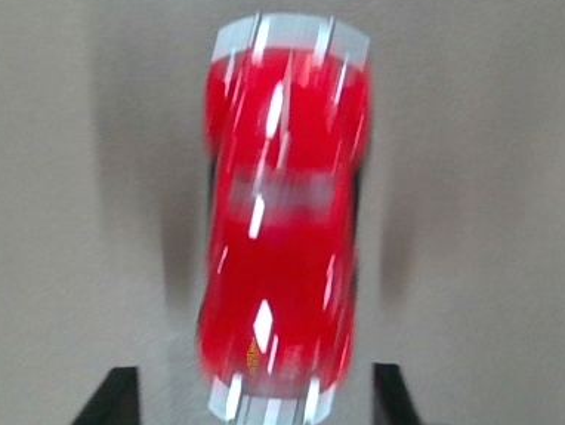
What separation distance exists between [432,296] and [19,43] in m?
0.14

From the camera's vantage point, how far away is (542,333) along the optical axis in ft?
0.59

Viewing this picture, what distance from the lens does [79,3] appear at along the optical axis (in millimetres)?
163

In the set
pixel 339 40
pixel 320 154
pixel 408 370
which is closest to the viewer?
pixel 320 154

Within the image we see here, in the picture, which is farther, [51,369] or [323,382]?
[51,369]

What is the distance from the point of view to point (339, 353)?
147 mm

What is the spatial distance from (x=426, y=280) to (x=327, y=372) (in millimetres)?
51

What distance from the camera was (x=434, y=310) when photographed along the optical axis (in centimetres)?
18.0

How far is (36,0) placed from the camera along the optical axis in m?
0.16

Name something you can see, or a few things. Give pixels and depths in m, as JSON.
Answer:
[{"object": "toy", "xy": [284, 219], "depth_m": 0.135}]

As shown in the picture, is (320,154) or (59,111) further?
(59,111)

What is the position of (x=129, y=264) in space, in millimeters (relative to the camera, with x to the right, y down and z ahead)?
(-47, 16, 179)

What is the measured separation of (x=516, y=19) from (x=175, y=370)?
5.87 inches

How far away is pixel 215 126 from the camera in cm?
14.1

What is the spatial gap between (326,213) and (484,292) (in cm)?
7.1

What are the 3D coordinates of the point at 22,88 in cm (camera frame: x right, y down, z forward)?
(-7.7, -3.7, 16.8)

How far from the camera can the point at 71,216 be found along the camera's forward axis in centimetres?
17.6

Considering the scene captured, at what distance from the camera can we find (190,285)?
18.0 centimetres
